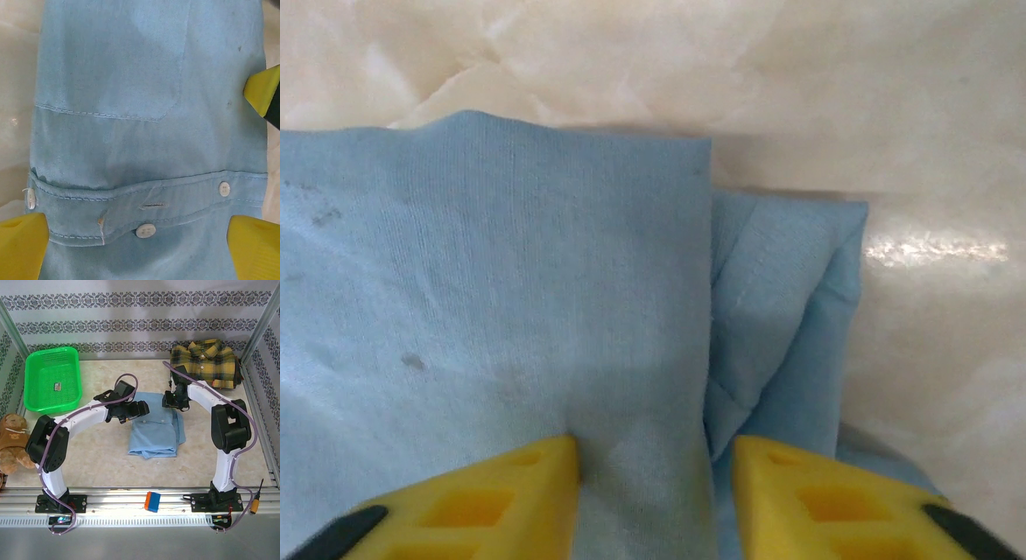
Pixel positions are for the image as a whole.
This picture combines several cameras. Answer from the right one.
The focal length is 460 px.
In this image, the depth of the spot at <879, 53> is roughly 11.1 centimeters.
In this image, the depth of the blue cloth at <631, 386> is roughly 8.7 centimeters.
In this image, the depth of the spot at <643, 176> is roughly 8.9 centimeters.
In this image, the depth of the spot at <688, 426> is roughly 9.1 centimeters.
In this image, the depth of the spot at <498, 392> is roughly 9.4 centimeters.
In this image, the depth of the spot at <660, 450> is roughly 8.9 centimeters.
